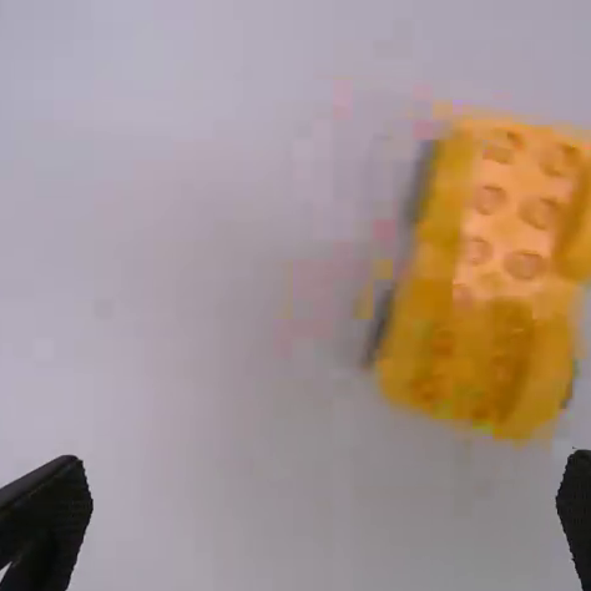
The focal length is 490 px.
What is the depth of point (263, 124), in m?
0.156
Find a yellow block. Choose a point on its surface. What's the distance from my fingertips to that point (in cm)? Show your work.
Where the fingertips would meet: pixel (326, 480), depth ≈ 9.5 cm
Yellow block: pixel (501, 268), depth ≈ 12.7 cm
Ahead = object depth - fingertip depth = 12.7 - 9.5 = 3.2 cm
Right of the fingertips ≈ 4.6 cm
Down from the fingertips ≈ -4.4 cm
Distance = √(ahead² + right² + down²) = √(3.2² + 4.6² + (-4.4)²) = 7.1 cm
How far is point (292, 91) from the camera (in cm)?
15.3
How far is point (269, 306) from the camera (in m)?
0.166
